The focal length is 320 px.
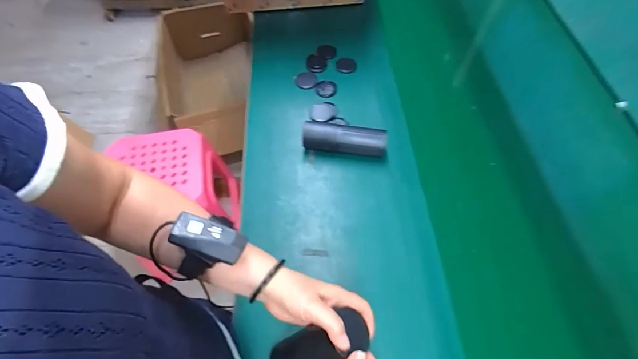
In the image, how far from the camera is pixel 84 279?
0.166 meters

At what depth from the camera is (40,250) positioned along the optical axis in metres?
0.158

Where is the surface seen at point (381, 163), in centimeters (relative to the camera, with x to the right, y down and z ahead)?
(12.8, -3.2, 66.0)

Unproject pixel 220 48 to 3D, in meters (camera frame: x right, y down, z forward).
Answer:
(-0.514, -0.687, 1.678)

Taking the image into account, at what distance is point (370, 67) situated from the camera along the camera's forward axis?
0.765 meters

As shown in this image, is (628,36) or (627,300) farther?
(628,36)

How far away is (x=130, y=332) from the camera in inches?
6.72

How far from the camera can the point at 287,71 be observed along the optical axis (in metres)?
0.781

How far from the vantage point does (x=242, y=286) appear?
1.180ft

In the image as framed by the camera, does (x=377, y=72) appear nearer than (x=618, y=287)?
Yes

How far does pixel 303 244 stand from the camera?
56.3 cm

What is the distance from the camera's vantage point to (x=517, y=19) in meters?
1.083

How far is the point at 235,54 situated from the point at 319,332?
61.03 inches

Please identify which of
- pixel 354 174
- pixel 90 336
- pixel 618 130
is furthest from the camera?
pixel 618 130

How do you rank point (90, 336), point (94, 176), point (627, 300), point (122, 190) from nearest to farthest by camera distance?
point (90, 336) < point (94, 176) < point (122, 190) < point (627, 300)

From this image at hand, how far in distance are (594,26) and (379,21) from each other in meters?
0.773

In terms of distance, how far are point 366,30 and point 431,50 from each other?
268mm

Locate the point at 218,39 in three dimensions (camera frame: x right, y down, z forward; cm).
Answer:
(-51.4, -71.2, 163.1)

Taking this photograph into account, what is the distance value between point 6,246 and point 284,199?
0.473 metres

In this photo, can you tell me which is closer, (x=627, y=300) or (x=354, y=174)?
(x=354, y=174)

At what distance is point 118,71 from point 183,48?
51.1cm

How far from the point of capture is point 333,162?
657mm

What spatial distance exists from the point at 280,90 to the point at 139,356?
2.173 feet
